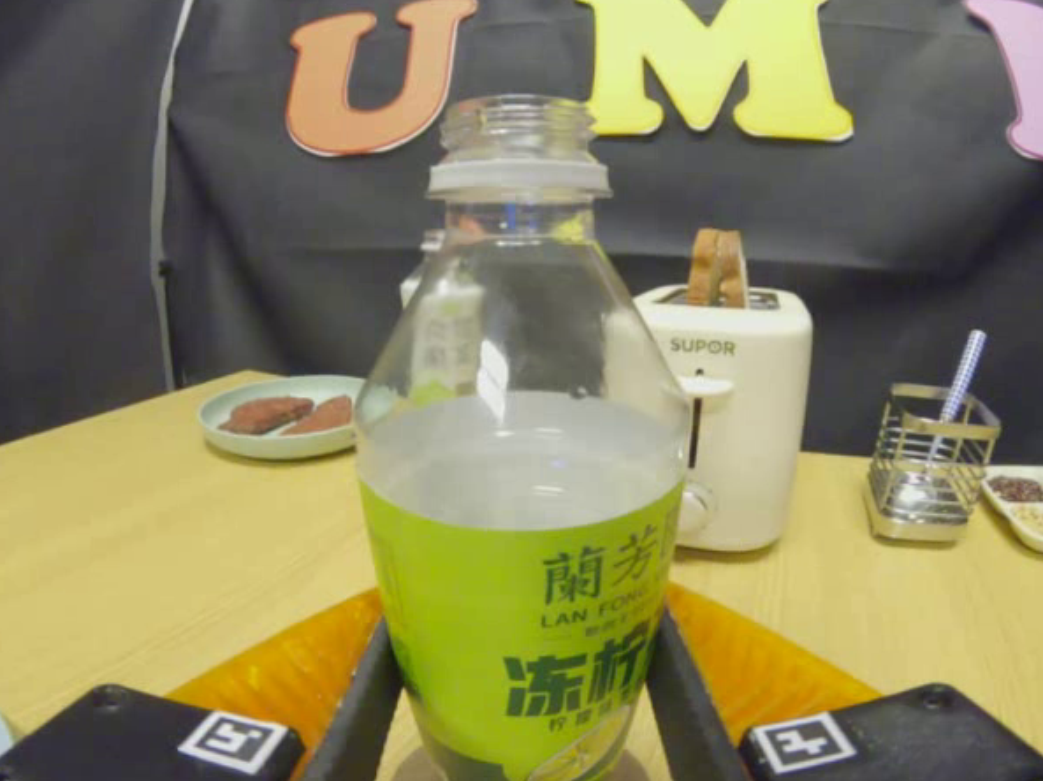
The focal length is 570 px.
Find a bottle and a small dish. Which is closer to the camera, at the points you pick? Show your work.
Bottle: at (519, 414), depth ≈ 9.0 cm
Small dish: at (277, 445), depth ≈ 45.0 cm
Depths: 9.0 < 45.0
Closer to the camera: bottle
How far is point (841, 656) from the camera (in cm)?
21.4
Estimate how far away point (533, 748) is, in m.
0.101
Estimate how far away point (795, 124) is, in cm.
52.1
